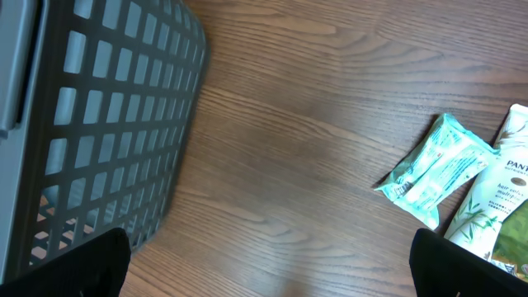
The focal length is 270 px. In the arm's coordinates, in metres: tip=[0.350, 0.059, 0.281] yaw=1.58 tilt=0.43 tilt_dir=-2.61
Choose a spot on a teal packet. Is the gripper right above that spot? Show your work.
Teal packet: at (451, 155)
Where the gripper would land: (310, 157)
Error right in the image ≈ 0.162 m
Error up in the image ≈ 0.012 m
Image right, in the arm's axes = (cos(yaw), sin(yaw)) = (cos(1.58), sin(1.58)) = (-0.009, 1.000)
Image up, in the arm's axes = (-sin(yaw), cos(yaw)) = (-1.000, -0.009)
Move = error right × image right + error up × image up = 0.162 × (-0.009, 1.000) + 0.012 × (-1.000, -0.009) = (-0.013, 0.162) m
Goal = tip + move = (0.350, 0.059) + (-0.013, 0.162) = (0.337, 0.221) m
Distance to move = √((-0.013)² + 0.162²) = 0.163 m
Lined up (within 0.02 m)? 0.163 ≥ 0.02, so no
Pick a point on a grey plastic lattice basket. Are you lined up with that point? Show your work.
Grey plastic lattice basket: at (114, 53)
Where the gripper would land: (310, 157)
Error right in the image ≈ -0.136 m
Error up in the image ≈ 0.096 m
Image right, in the arm's axes = (cos(yaw), sin(yaw)) = (cos(1.58), sin(1.58)) = (-0.009, 1.000)
Image up, in the arm's axes = (-sin(yaw), cos(yaw)) = (-1.000, -0.009)
Move = error right × image right + error up × image up = -0.136 × (-0.009, 1.000) + 0.096 × (-1.000, -0.009) = (-0.095, -0.137) m
Goal = tip + move = (0.350, 0.059) + (-0.095, -0.137) = (0.255, -0.078) m
Distance to move = √((-0.095)² + (-0.137)²) = 0.167 m
Lined up (within 0.02 m)? 0.167 ≥ 0.02, so no
